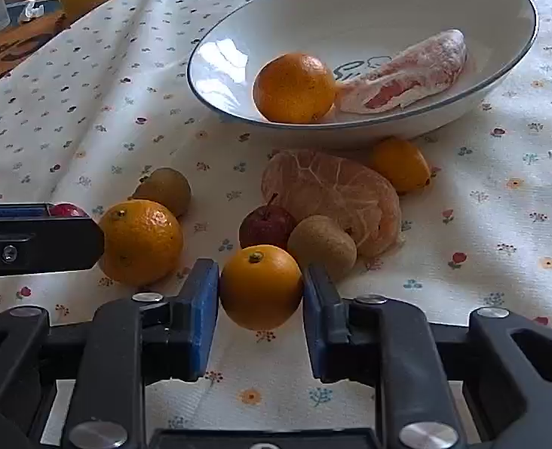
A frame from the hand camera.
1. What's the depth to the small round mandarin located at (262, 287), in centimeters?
13.3 cm
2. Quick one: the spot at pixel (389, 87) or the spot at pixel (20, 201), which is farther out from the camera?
the spot at pixel (20, 201)
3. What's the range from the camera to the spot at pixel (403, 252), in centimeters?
22.9 cm
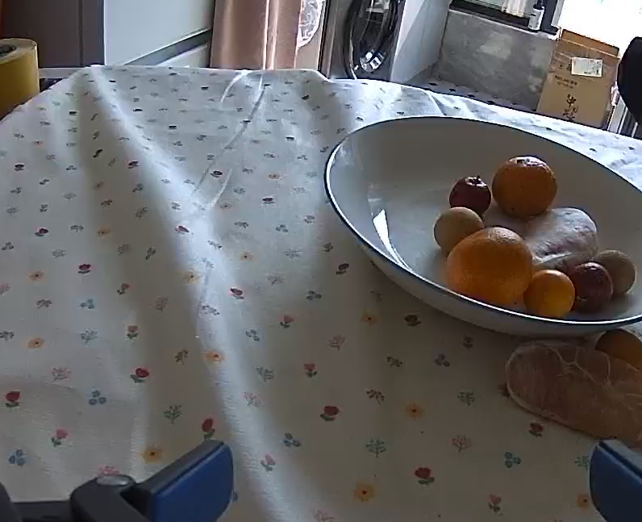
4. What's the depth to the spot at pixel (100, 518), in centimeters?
8.1 cm
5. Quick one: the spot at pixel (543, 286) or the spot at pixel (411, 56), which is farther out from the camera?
the spot at pixel (411, 56)
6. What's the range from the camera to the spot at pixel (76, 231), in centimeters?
31.5 cm
